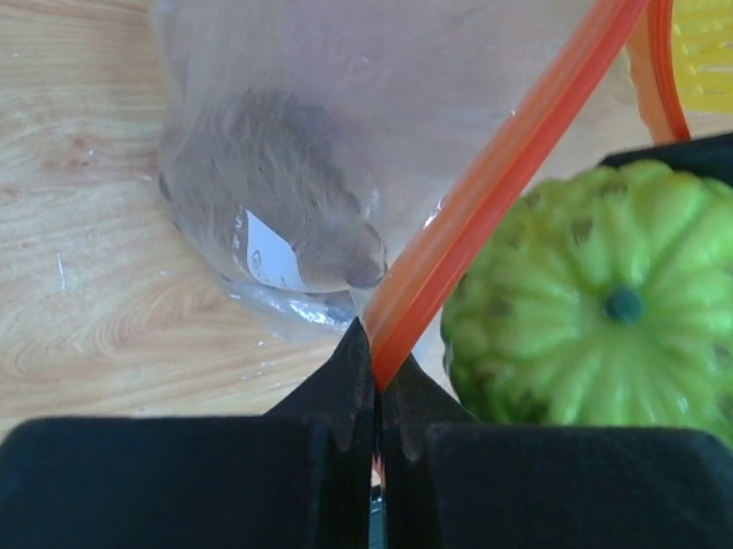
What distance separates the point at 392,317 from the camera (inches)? 4.5 inches
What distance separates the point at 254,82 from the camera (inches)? 12.2 inches
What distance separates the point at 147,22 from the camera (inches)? 11.1 inches
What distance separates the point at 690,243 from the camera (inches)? 3.7 inches
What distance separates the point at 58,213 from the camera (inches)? 11.5 inches
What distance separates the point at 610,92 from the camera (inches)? 15.3 inches
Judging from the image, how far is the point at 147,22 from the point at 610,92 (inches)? 12.6 inches
